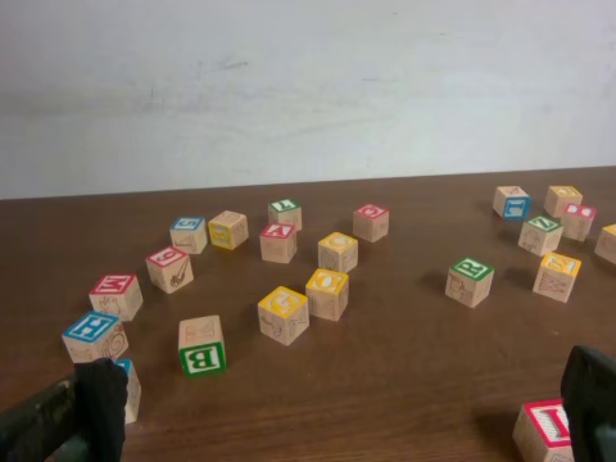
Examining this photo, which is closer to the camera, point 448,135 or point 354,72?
point 354,72

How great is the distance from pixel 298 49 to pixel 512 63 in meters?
0.306

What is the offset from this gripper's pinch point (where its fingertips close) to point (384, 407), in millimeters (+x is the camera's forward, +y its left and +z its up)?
(187, -48, -87)

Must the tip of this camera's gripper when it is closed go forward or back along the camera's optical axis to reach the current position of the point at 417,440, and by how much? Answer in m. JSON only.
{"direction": "forward", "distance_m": 0.164}

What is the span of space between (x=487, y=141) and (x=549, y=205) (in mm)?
162

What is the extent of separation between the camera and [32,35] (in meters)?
0.528

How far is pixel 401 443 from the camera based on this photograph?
0.850 feet

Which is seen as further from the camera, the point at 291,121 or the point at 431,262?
the point at 291,121

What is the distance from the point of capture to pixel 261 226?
525mm

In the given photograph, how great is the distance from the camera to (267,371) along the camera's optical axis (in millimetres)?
316

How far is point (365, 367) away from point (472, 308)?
127 millimetres

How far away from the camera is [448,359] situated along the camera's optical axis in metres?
0.316

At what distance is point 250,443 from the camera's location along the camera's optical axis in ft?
0.870

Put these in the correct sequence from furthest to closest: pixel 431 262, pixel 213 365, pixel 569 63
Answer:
pixel 569 63, pixel 431 262, pixel 213 365

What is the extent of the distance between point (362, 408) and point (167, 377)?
146mm

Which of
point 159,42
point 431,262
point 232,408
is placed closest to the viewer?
point 232,408

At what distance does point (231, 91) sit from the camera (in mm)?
576

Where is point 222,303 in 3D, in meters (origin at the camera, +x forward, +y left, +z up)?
(0.391, 0.078, -0.067)

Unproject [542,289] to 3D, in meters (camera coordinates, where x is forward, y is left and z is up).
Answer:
(0.383, -0.224, -0.056)

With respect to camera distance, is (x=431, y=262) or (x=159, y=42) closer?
(x=431, y=262)

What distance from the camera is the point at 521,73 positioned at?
585 mm

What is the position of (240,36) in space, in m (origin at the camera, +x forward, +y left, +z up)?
(0.542, 0.086, 0.251)

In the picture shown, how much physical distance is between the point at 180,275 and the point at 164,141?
26.8 cm

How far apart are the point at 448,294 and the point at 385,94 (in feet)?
1.068

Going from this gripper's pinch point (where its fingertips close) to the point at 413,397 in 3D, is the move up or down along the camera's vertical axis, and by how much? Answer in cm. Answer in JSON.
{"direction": "down", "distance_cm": 8.3}

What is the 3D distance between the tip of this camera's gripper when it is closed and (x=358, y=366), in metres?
0.234

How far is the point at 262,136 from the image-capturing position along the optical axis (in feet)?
1.999
